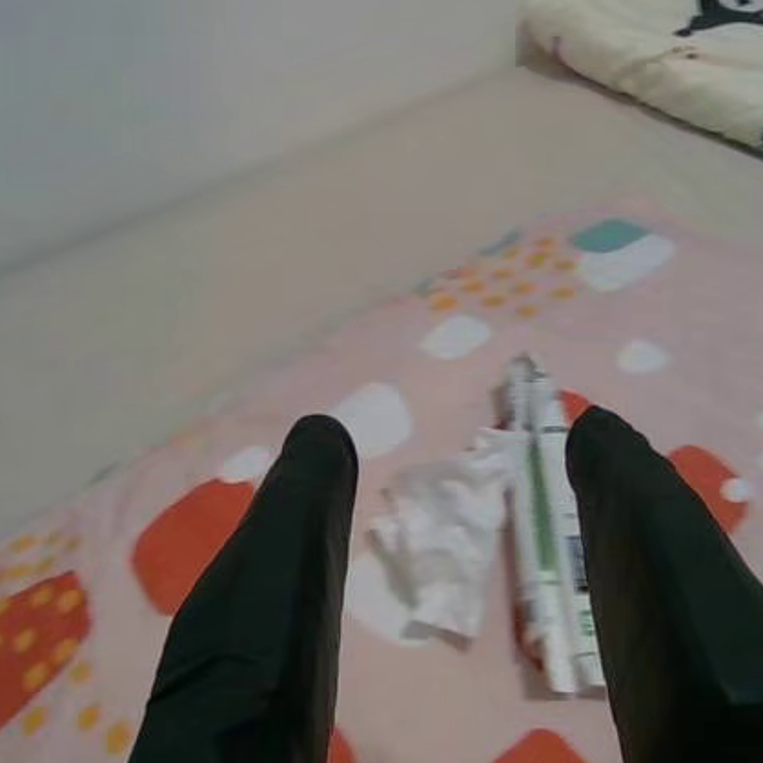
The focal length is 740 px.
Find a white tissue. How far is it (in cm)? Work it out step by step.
Pixel: (441, 534)
Endpoints: (415, 622), (451, 458)
Apparent size = √((451 - 415)² + (622 - 458)²) = 168 px
Actual size ≈ 6.8 cm
Distance from the camera = focal length × actual size / apparent size = 740 × 6.8 / 168 = 30.0 cm
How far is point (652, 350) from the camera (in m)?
0.382
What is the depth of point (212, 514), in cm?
32.6
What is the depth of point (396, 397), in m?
0.367
